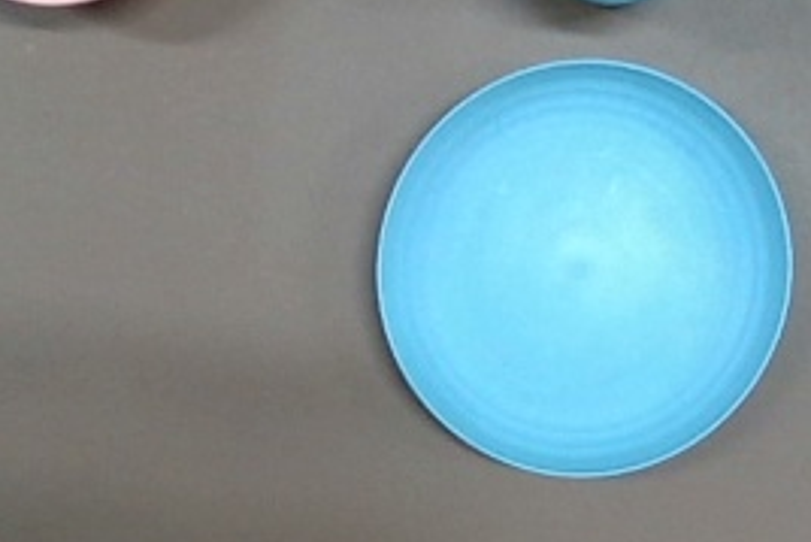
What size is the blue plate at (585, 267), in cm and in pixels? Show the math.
Real size ≈ 20.5 cm
Opposite edges: (376, 269), (791, 269)
Size in the image = 791 − 376 = 415 px
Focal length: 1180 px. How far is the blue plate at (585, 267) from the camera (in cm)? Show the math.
Depth = focal length × real size ÷ size in the image = 1180 × 20.5 ÷ 415 = 58.3 cm
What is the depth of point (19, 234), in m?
0.580
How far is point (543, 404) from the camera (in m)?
0.590
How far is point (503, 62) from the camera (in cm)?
56.9
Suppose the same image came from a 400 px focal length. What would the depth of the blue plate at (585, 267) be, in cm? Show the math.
Depth = focal length × real size ÷ size in the image = 400 × 20.5 ÷ 415 = 19.8 cm
